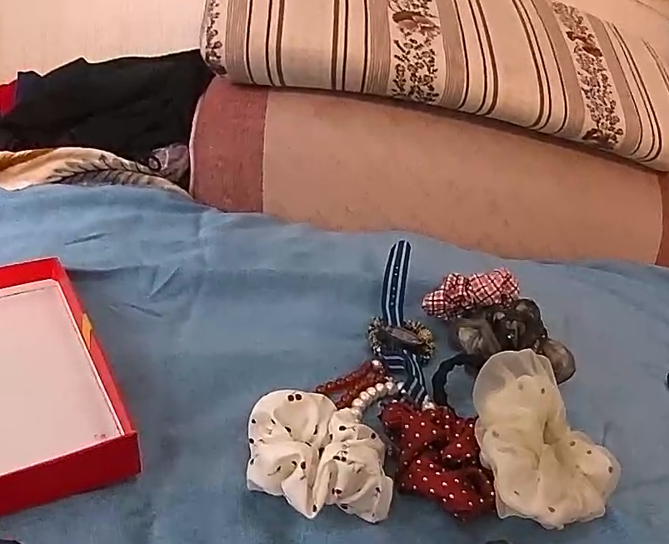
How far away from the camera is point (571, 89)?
63.5 centimetres

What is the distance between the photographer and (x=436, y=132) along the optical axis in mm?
671

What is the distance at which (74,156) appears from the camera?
64.3cm

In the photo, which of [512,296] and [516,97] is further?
[516,97]

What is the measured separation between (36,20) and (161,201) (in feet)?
1.90

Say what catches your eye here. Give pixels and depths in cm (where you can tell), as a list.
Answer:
- striped band (396,281)
- plaid scrunchie (471,293): 43.0 cm
- bead bracelet (358,389)
- white scrunchie (317,460): 23.7 cm
- red scrunchie (441,464): 26.8 cm

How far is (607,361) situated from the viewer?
1.478ft

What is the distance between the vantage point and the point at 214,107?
2.275 feet

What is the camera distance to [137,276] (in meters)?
0.44

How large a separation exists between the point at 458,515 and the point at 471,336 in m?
0.17

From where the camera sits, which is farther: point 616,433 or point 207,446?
point 616,433

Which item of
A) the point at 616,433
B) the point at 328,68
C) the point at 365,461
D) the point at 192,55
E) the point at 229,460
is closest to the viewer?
the point at 365,461

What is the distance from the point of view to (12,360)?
0.31 m

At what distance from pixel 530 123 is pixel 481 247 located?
18.9 centimetres

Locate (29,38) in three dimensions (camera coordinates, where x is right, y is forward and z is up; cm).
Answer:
(-56.3, 81.9, 50.8)

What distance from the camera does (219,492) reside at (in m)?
0.25

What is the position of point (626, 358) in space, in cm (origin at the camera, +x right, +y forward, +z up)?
(30.3, 46.1, -6.9)

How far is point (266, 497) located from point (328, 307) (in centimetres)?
21.5
